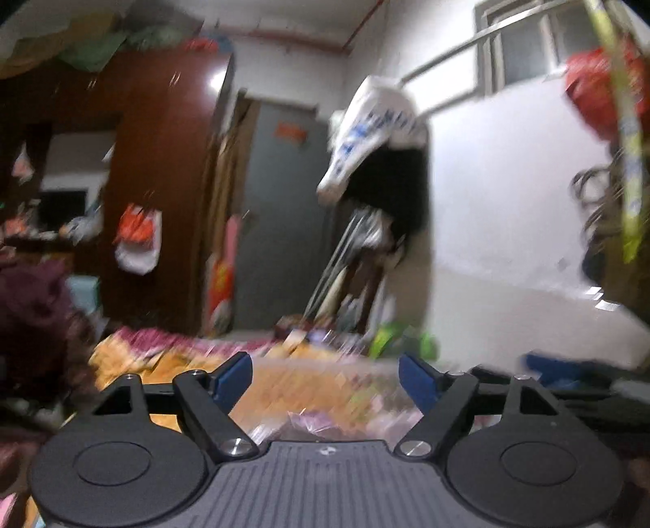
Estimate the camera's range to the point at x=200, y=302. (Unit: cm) About 230.6 cm.
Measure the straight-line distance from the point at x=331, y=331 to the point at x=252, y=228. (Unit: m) About 1.284 m.
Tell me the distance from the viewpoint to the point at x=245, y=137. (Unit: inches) About 93.2 in.
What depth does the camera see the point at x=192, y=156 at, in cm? About 191.1 cm.
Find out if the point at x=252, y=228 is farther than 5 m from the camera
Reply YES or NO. NO.
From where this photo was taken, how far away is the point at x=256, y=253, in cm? About 254.3 cm.
